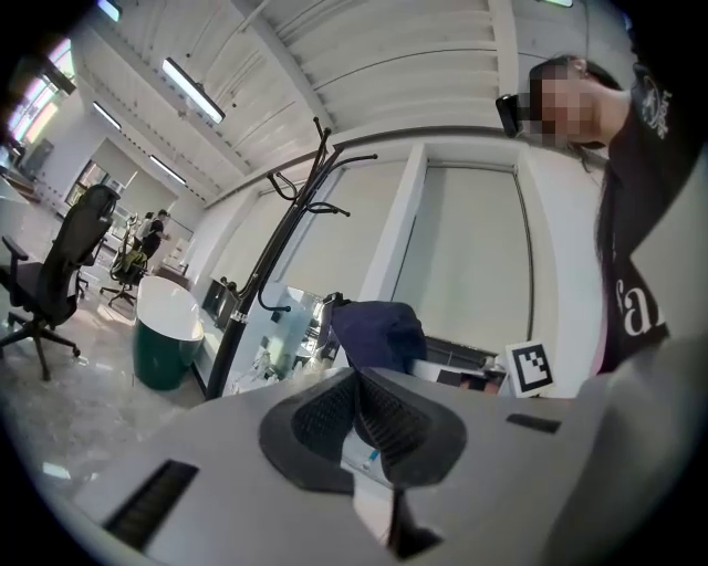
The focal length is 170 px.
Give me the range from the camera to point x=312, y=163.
Approximately 1.749 metres.

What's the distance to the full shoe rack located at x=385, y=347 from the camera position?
This photo doesn't show any full shoe rack.

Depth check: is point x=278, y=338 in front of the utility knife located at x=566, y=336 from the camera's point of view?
This photo doesn't show any utility knife.

